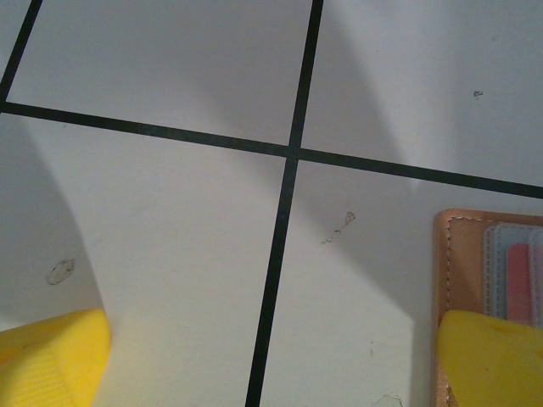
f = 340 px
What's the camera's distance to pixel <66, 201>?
10.4 cm
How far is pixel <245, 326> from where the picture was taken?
9.6 cm
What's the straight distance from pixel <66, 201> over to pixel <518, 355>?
12.3 cm
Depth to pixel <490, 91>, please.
11.2 cm
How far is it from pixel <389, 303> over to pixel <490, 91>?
7.9 cm
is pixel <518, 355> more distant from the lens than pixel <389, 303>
no
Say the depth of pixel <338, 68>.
11.4 cm
